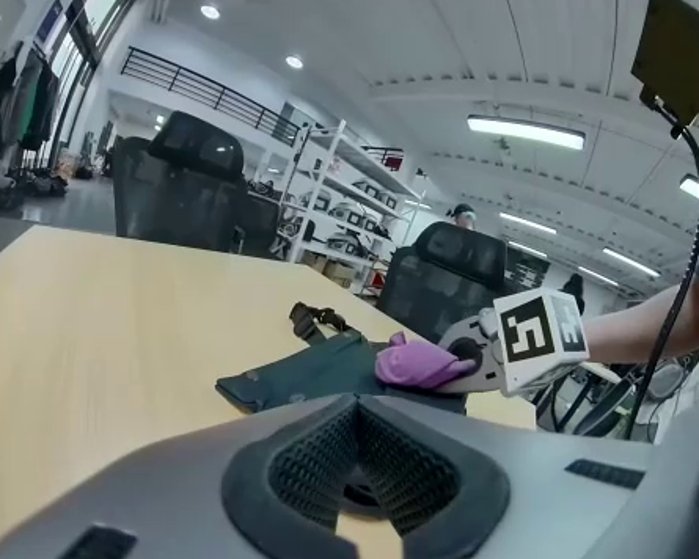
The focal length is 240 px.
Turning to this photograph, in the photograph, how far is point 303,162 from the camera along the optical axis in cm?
263.4

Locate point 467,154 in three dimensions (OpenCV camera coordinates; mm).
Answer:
(1994, -2134, 3515)

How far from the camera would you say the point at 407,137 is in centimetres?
371.9

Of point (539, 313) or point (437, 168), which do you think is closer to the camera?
point (539, 313)

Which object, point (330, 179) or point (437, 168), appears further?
point (437, 168)

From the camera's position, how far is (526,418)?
415 millimetres

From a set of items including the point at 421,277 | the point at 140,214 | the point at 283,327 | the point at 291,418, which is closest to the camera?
the point at 291,418

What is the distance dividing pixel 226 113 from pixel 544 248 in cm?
754.2

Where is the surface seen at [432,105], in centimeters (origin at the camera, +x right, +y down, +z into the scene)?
(108.3, -228.7, 261.3)

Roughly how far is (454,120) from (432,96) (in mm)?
713

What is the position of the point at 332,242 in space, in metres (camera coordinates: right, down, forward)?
(-0.242, -0.517, 3.279)

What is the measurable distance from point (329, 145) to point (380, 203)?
3.435ft

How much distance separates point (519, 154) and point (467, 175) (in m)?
1.314

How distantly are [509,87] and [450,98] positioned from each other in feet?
2.170

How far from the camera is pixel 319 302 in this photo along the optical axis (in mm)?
700

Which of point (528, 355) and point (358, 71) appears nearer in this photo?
point (528, 355)

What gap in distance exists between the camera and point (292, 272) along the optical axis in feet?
2.990

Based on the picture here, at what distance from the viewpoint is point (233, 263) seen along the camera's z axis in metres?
0.745

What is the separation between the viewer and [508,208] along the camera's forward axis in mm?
4422

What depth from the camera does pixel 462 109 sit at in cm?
240.4

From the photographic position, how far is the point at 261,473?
0.052 m

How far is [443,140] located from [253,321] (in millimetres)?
4176

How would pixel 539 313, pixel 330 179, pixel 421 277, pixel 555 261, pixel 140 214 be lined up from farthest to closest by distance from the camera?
pixel 555 261
pixel 330 179
pixel 421 277
pixel 140 214
pixel 539 313
